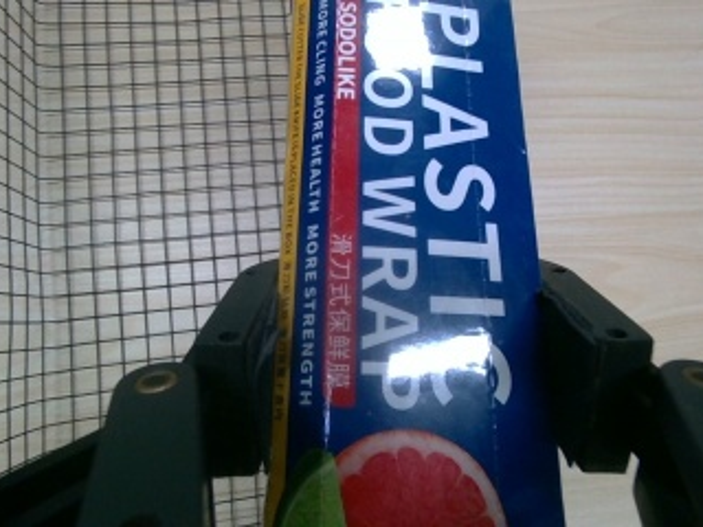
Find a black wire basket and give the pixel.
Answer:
(110,165)

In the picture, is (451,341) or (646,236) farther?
(646,236)

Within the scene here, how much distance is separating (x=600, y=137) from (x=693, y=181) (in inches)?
2.68

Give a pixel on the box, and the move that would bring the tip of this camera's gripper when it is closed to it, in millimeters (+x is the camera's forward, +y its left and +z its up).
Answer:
(418, 220), offset (-25, -2, 16)

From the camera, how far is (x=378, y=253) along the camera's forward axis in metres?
0.085

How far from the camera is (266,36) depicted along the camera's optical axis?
287 mm

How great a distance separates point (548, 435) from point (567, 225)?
0.786 ft

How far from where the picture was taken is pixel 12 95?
26.4 cm

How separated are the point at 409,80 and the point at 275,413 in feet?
0.229

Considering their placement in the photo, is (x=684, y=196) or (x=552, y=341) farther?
(x=684, y=196)

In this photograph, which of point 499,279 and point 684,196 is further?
point 684,196

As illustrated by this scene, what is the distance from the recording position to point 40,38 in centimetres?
27.1

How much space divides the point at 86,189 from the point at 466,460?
259 mm

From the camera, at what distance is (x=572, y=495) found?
0.270 meters

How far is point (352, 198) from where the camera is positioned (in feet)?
0.285

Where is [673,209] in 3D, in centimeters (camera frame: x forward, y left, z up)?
(30.2, -20.7, 3.5)

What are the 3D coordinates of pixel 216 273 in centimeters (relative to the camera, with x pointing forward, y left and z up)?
(26.6, 7.5, -0.5)

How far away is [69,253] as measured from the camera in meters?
0.258

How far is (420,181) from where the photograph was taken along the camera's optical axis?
0.299ft
